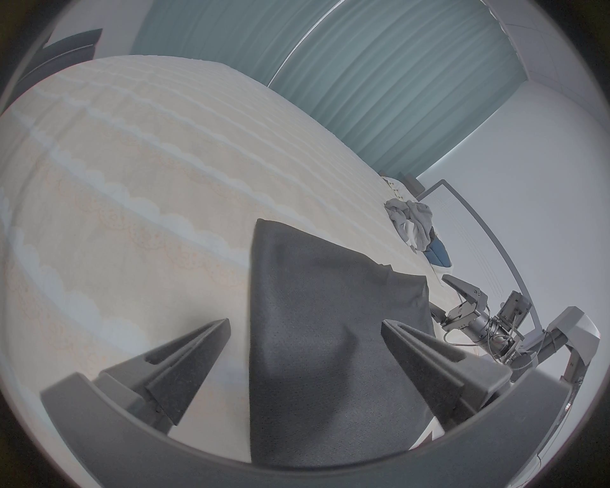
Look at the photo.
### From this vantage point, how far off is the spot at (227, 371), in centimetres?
Approximately 7.2 cm

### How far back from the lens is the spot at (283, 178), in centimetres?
Approximately 22.2 cm

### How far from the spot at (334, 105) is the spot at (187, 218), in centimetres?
Approximately 155.4 cm

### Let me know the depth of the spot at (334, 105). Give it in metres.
Approximately 1.111 m

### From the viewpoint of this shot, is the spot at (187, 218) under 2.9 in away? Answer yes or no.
No

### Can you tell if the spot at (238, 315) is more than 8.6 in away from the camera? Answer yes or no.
No

